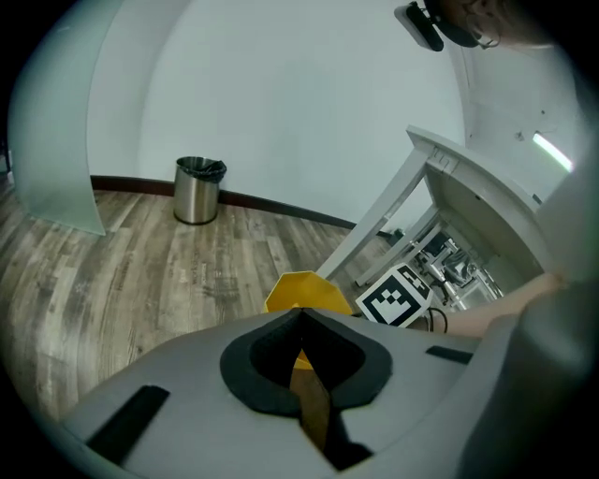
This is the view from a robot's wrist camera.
**I'd like the distance from the camera to point (336,164). Report lengths in mm.**
1038

**I'd like the distance from the camera to point (287,177). Report lengths in mm.**
979

**I'd like the distance from the camera to point (296,168). Report lengths in mm.**
956

**I'd like the distance from the camera to point (323,172). Report lengths in mm.**
1059

**I'd like the distance from the camera to point (327,155). Report lengths in mm.**
963

